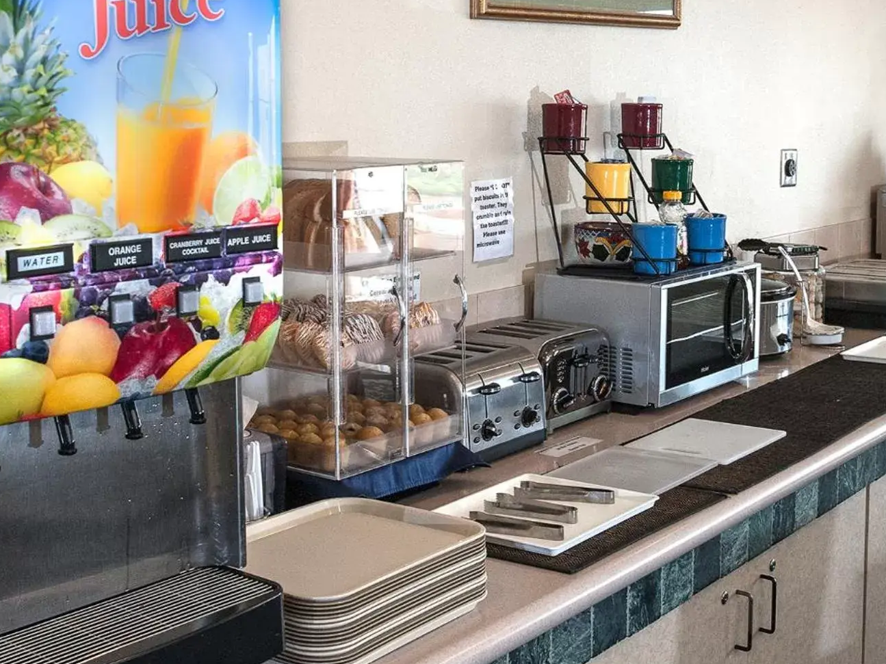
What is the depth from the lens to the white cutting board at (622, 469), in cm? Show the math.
Edges: (549, 476), (716, 463)
True size across the view ~ 27.7 cm
Size in pixels = sqrt((716 - 549)**2 + (476 - 463)**2) = 168 px
Focal length ~ 1290 px
Depth = focal length * true size / size in pixels = 1290 * 27.7 / 168 = 212.7 cm
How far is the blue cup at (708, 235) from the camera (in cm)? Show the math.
Edges: (704, 212), (704, 265)
True size across the view ~ 11.4 cm
Size in pixels = 265 - 212 = 53 px
Depth = focal length * true size / size in pixels = 1290 * 11.4 / 53 = 277.5 cm
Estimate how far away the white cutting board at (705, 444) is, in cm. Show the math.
Edges: (625, 447), (785, 433)
True size across the view ~ 28.8 cm
Size in pixels = sqrt((785 - 625)**2 + (447 - 433)**2) = 161 px
Depth = focal length * true size / size in pixels = 1290 * 28.8 / 161 = 230.8 cm
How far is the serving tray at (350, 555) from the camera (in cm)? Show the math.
Edges: (246, 570), (483, 533)
True size across the view ~ 28.8 cm
Size in pixels = sqrt((483 - 246)**2 + (570 - 533)**2) = 240 px
Depth = focal length * true size / size in pixels = 1290 * 28.8 / 240 = 154.8 cm
